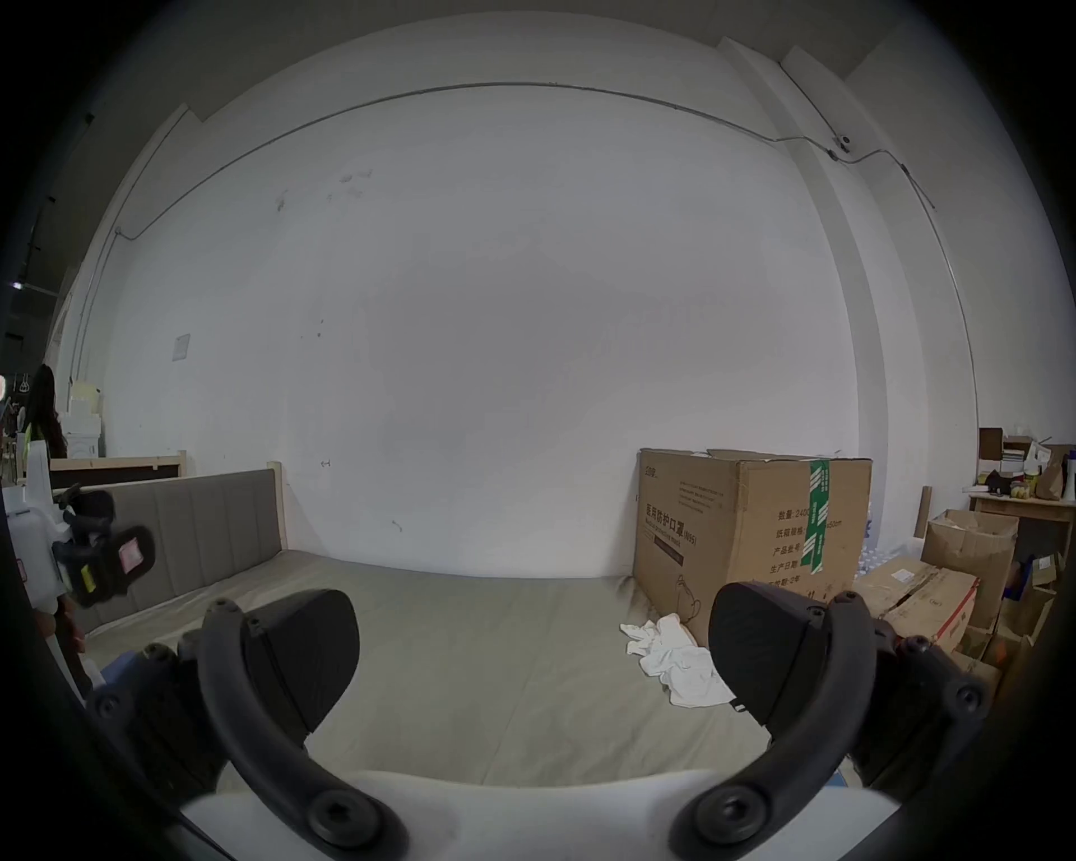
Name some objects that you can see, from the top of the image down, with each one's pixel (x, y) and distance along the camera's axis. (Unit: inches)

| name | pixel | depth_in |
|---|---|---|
| large brown cardboard box | [710, 520] | 25.2 |
| white cloth | [668, 651] | 22.7 |

